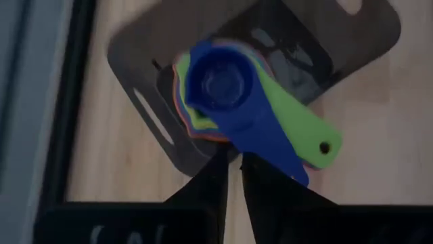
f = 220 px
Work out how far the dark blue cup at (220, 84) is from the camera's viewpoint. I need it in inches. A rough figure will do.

6 inches

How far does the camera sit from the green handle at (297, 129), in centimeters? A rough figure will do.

16 centimeters

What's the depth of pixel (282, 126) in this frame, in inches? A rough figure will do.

6 inches

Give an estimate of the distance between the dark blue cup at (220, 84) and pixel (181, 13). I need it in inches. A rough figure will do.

6 inches

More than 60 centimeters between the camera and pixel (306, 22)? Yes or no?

no

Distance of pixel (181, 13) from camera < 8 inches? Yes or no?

no

